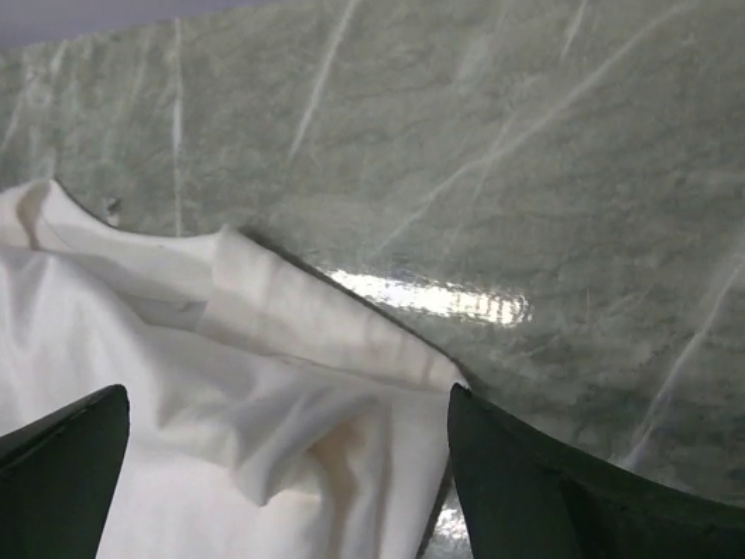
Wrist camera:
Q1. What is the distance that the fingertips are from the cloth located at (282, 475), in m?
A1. 0.030

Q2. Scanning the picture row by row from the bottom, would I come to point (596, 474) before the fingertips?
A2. yes

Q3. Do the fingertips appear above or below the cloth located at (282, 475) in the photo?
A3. above

